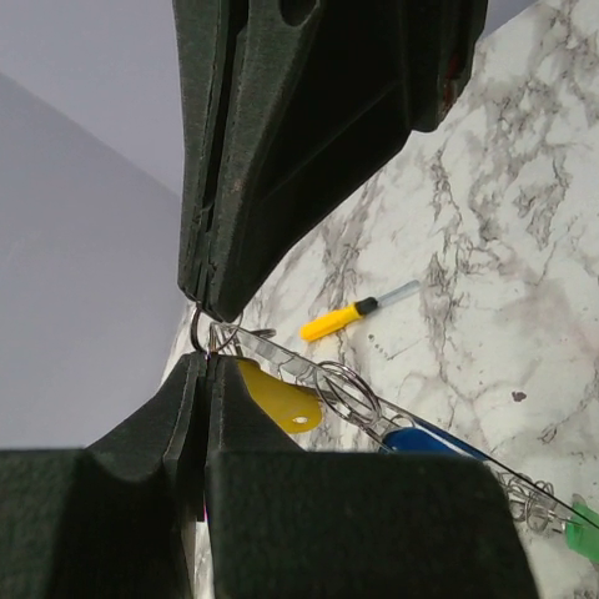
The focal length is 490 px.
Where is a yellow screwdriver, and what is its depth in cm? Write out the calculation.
Pixel: (330, 323)
Opposite edges: (301, 335), (418, 283)
Span in the image = sqrt((418 - 301)^2 + (335 - 283)^2) = 128 px
Real span: about 13.7 cm
Depth = focal length * real span / span in the image = 490 * 13.7 / 128 = 52.4 cm
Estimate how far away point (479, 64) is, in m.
0.549
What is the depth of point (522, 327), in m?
0.356
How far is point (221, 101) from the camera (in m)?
0.114
